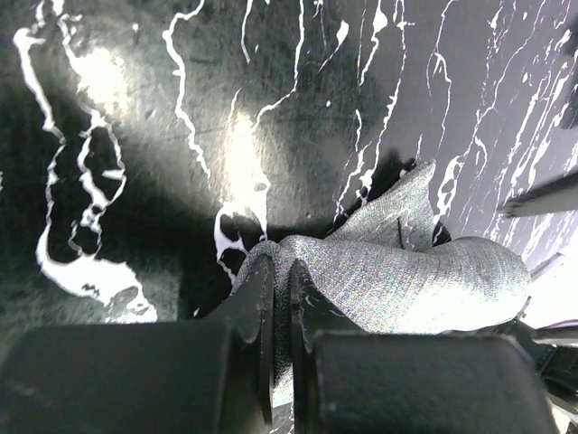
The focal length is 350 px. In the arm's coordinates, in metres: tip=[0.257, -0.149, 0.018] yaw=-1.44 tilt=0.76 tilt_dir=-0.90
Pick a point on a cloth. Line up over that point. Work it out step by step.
Cloth: at (377, 267)
Spot straight below the gripper: (285, 266)
Gap right in the image ~ 0.041 m
Gap up in the image ~ -0.009 m
Image right, in the arm's axes = (cos(yaw), sin(yaw)) = (cos(-1.44), sin(-1.44)) = (0.130, -0.991)
Image up, in the arm's axes = (-sin(yaw), cos(yaw)) = (0.991, 0.130)
Move = gap right * image right + gap up * image up = 0.041 * (0.130, -0.991) + (-0.009) * (0.991, 0.130) = (-0.004, -0.042) m
New position = tip + move = (0.257, -0.149) + (-0.004, -0.042) = (0.253, -0.191) m
Distance to move = sqrt((-0.004)**2 + (-0.042)**2) = 0.042 m
Lined up already (within 0.02 m)? 0.042 >= 0.02, so no
